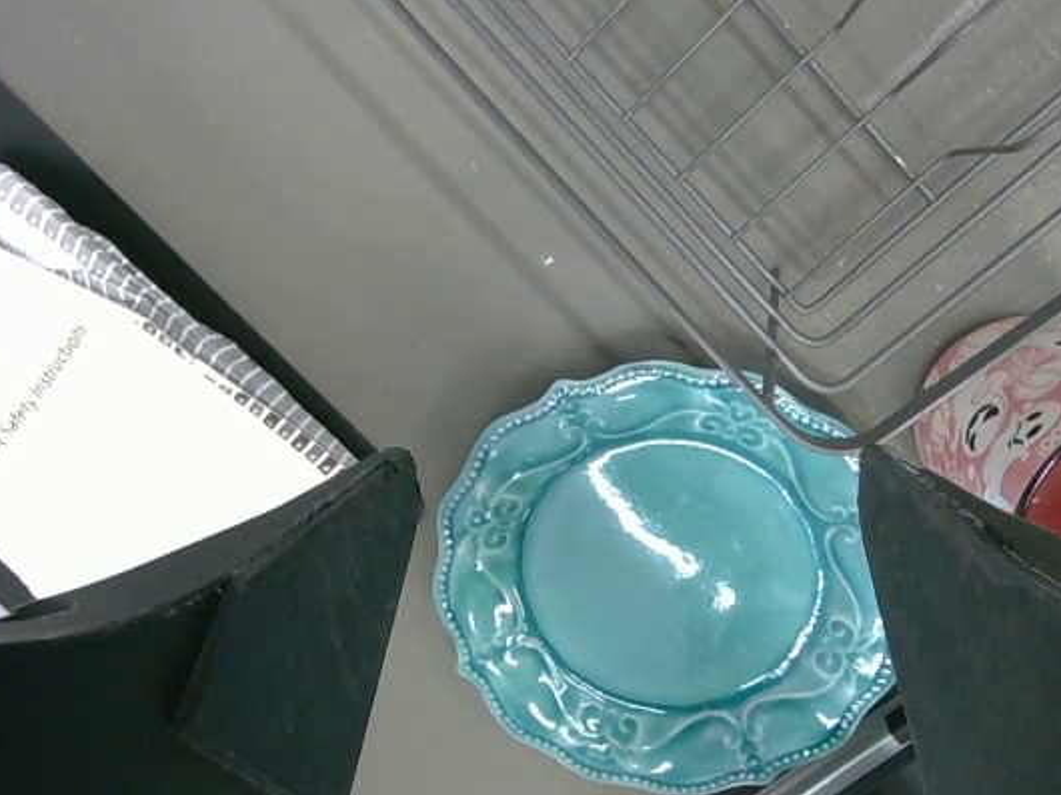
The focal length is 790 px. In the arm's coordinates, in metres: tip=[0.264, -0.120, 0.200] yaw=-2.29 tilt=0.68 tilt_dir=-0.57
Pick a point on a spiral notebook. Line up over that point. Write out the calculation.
Spiral notebook: pixel (79, 425)
Going straight down, the gripper lands at: (688, 333)
Offset right in the image: about -0.282 m
Offset up in the image: about -0.049 m
Image right, in the arm's axes = (cos(yaw), sin(yaw)) = (cos(-2.29), sin(-2.29)) = (-0.659, -0.752)
Image up, in the arm's axes = (-sin(yaw), cos(yaw)) = (0.752, -0.659)
Move = offset right * image right + offset up * image up = -0.282 * (-0.659, -0.752) + (-0.049) * (0.752, -0.659) = (0.149, 0.244) m
Goal = tip + move = (0.264, -0.120) + (0.149, 0.244) = (0.413, 0.124) m
Length of the move = sqrt(0.149^2 + 0.244^2) = 0.286 m
Lined up to begin with (within 0.02 m)? 0.286 >= 0.02, so no
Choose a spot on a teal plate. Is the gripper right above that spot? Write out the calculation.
Teal plate: pixel (661, 585)
Going straight down, the gripper lands at: (688, 333)
Offset right in the image: about -0.012 m
Offset up in the image: about -0.117 m
Image right, in the arm's axes = (cos(yaw), sin(yaw)) = (cos(-2.29), sin(-2.29)) = (-0.659, -0.752)
Image up, in the arm's axes = (-sin(yaw), cos(yaw)) = (0.752, -0.659)
Move = offset right * image right + offset up * image up = -0.012 * (-0.659, -0.752) + (-0.117) * (0.752, -0.659) = (-0.080, 0.086) m
Goal = tip + move = (0.264, -0.120) + (-0.080, 0.086) = (0.184, -0.034) m
Length of the move = sqrt((-0.080)^2 + 0.086^2) = 0.117 m
Lined up (within 0.02 m)? 0.117 >= 0.02, so no
